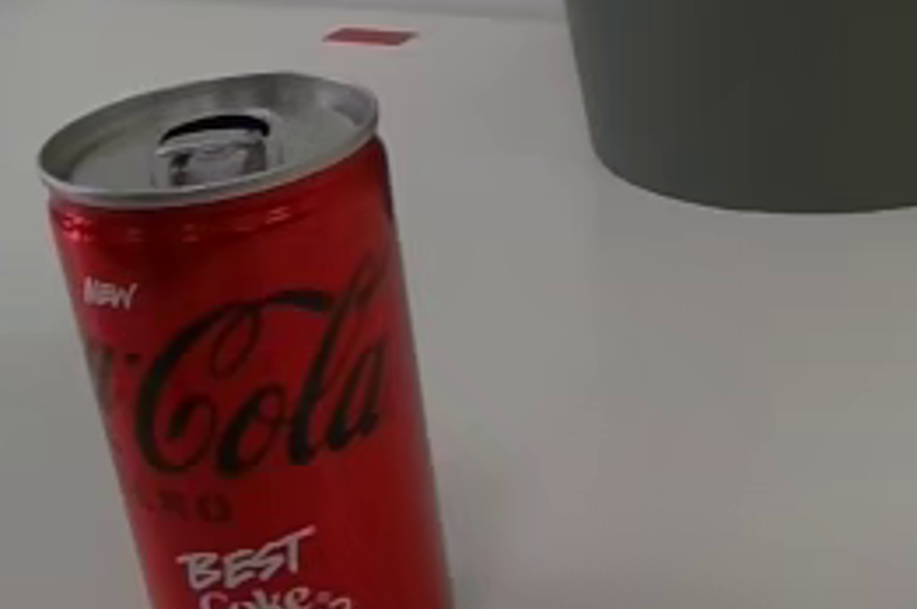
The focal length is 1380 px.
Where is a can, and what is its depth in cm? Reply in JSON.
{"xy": [257, 407], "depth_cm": 20.0}
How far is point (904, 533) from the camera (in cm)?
26.4
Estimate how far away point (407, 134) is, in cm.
51.3
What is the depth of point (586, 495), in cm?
28.8
